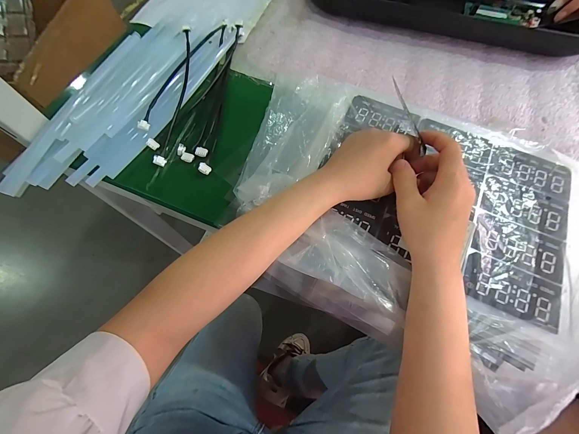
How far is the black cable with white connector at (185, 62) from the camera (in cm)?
40.5
